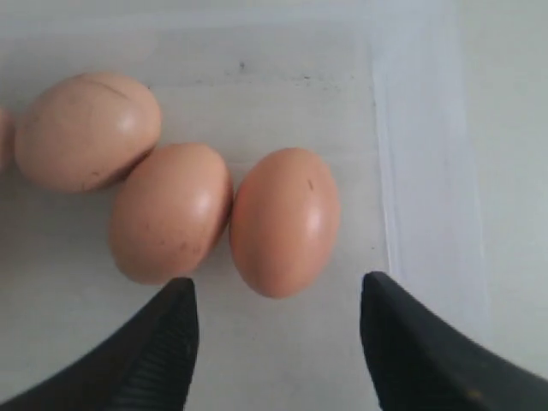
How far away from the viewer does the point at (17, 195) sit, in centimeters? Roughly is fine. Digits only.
19
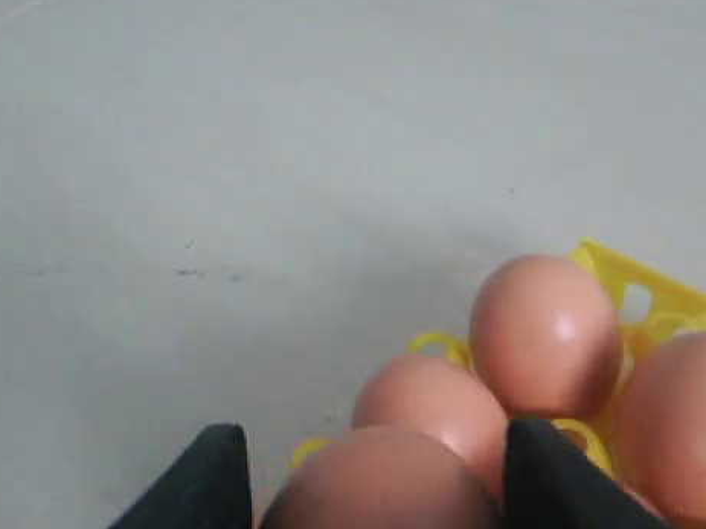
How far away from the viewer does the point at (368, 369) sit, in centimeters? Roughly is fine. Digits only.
29
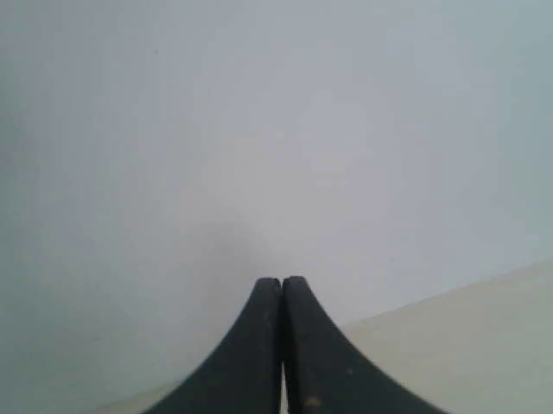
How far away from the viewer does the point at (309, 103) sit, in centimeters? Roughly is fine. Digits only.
62
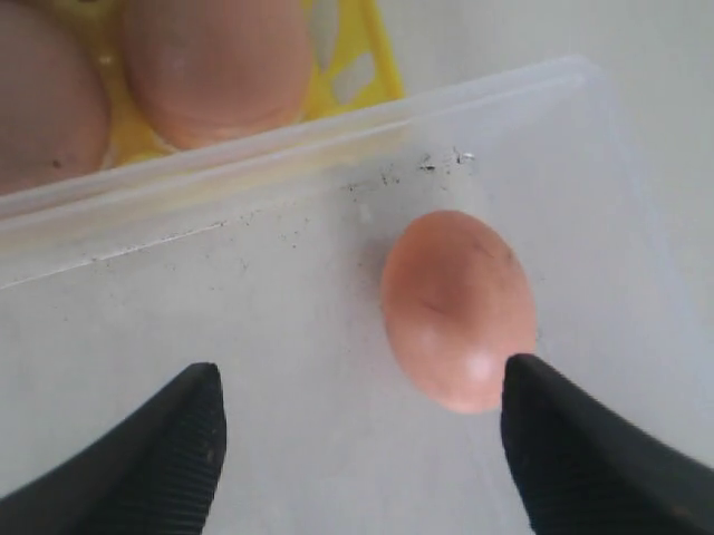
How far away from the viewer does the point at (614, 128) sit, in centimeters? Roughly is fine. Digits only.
22
